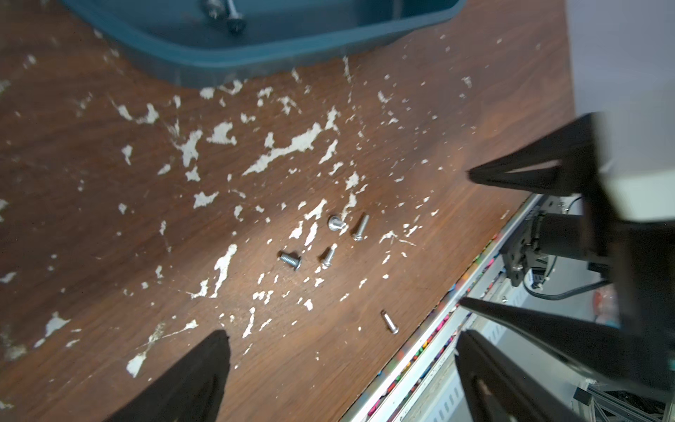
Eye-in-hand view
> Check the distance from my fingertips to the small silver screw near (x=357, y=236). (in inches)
4.6
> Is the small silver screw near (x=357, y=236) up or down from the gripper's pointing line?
down
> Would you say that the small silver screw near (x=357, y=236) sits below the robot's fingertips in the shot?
no
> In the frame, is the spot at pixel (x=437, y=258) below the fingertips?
no
